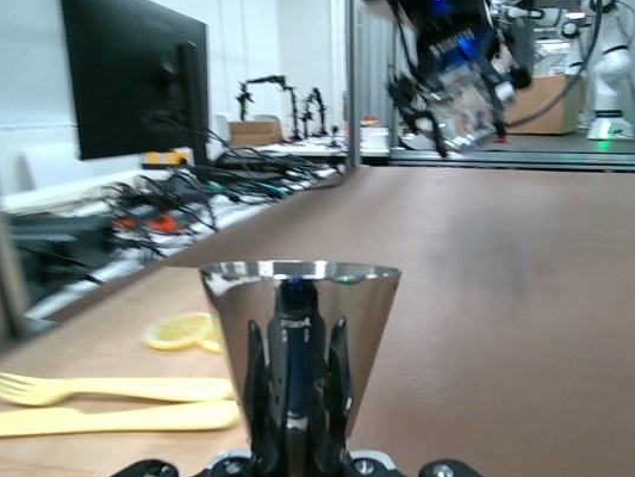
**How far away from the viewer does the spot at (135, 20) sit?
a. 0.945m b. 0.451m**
a.

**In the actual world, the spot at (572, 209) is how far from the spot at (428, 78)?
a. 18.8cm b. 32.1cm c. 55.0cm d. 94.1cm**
c.

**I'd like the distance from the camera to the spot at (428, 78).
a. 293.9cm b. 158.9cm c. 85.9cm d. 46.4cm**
d.

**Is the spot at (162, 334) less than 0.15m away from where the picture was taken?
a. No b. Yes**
a.

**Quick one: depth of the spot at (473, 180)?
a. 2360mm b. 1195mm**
b.

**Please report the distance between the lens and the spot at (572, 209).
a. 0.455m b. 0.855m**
b.

